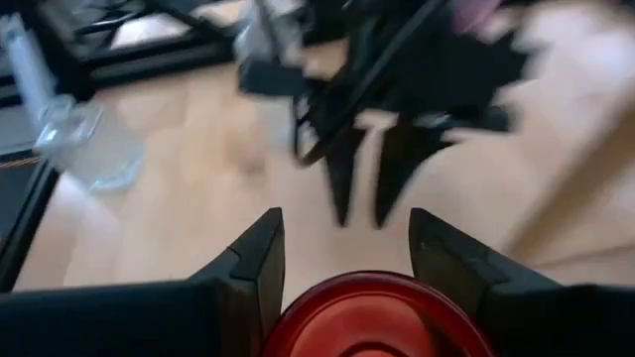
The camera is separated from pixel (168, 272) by eleven inches.
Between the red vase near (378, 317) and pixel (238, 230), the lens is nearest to the red vase near (378, 317).
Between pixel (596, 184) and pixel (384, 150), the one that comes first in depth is pixel (596, 184).
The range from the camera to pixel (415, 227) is four inches.
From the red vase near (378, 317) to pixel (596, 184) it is six inches.
